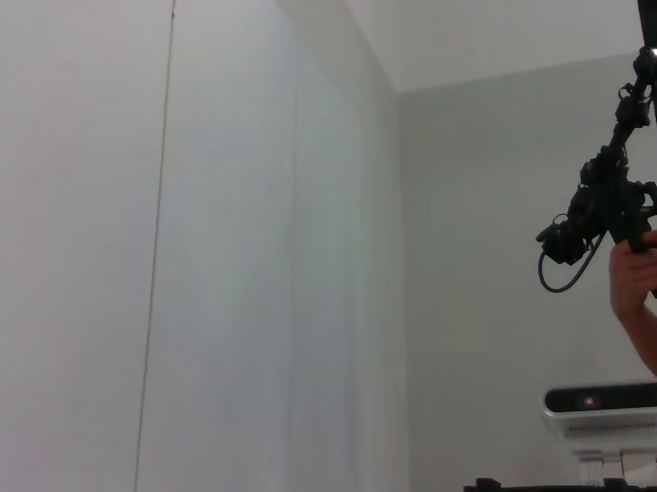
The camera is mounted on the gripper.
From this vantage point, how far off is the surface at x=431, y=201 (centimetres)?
Close to 176.9 cm.

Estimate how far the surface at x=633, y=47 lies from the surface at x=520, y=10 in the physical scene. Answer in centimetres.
It comes to 31.3 cm.

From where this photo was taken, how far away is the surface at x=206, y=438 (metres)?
Approximately 0.764 m.

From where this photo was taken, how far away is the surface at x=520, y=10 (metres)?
The depth is 1.795 m.

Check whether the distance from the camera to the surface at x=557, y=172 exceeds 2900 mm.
No.

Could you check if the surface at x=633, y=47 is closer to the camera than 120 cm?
No.

